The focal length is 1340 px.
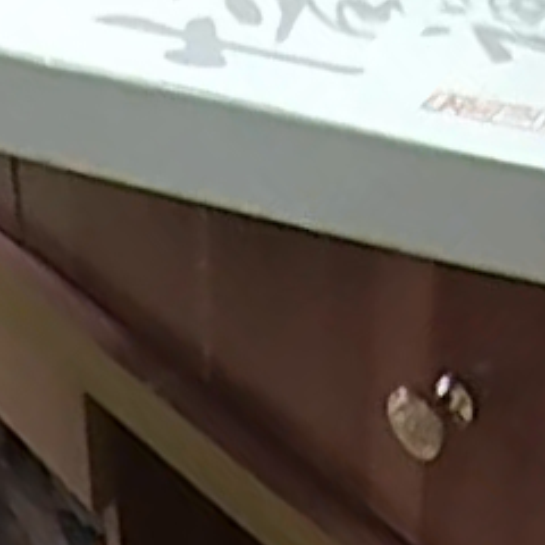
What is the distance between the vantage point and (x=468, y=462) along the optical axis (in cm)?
42.9

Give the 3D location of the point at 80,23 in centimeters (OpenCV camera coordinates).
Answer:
(-5.5, -7.1, 38.3)

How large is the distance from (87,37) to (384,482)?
0.631 feet

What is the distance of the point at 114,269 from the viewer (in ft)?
1.95

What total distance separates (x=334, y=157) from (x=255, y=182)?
0.94 inches

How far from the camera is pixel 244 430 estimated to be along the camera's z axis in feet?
1.72

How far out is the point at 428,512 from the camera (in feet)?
1.50

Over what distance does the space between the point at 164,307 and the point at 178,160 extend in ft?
0.77

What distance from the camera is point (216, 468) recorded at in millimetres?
528

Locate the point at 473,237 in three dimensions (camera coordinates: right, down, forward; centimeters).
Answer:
(4.8, -0.8, 31.7)

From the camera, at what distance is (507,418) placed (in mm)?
406

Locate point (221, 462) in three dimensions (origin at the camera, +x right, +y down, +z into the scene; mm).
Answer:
(-19, 72, 526)

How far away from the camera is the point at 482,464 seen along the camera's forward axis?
0.42 m

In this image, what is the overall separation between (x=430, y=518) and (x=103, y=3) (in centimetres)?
20.2

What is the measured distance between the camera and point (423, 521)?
1.512 feet

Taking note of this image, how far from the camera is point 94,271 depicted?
0.61 meters
